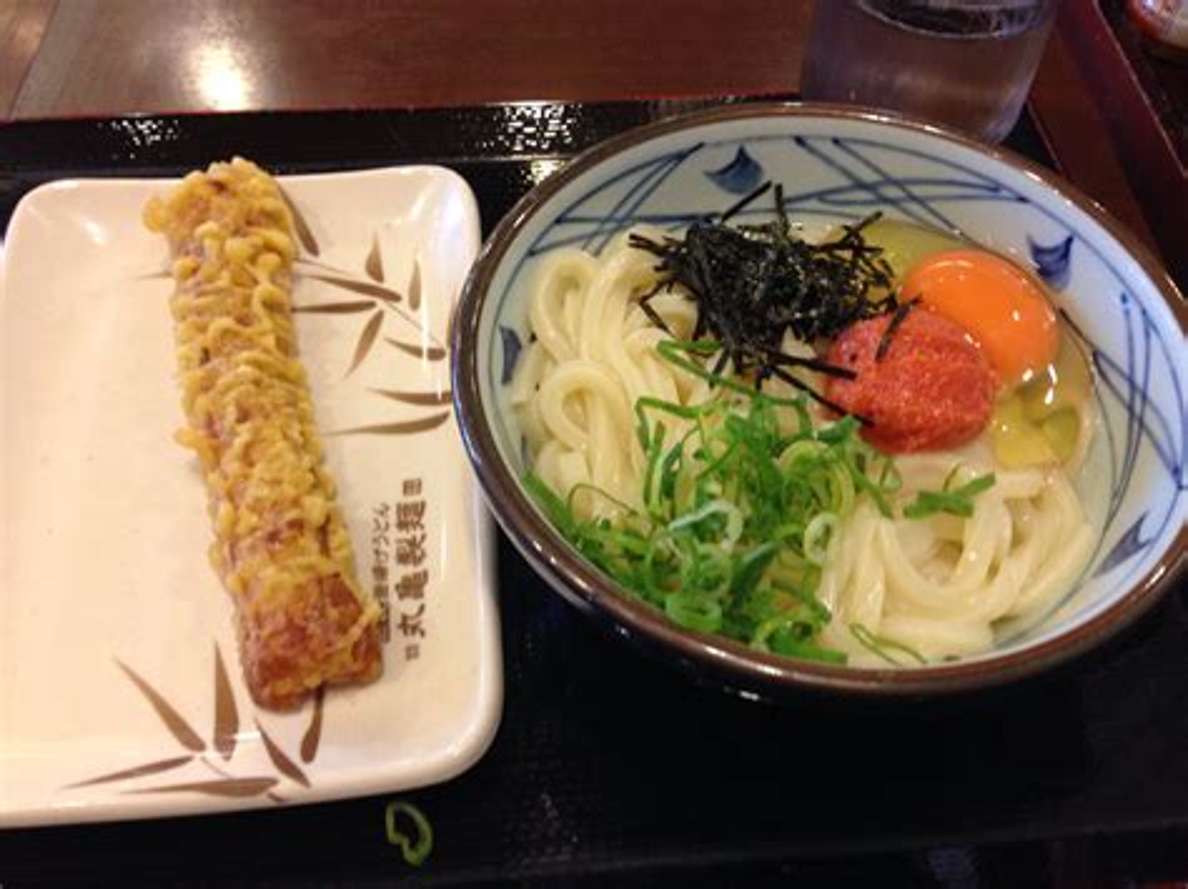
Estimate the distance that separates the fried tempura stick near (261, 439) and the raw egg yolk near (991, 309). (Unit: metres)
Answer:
0.176 metres
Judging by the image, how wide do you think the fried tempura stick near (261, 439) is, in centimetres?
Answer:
3.0 centimetres
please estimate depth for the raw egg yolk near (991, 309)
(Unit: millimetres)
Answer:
393 millimetres
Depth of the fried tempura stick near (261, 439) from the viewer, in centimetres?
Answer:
38.5 centimetres
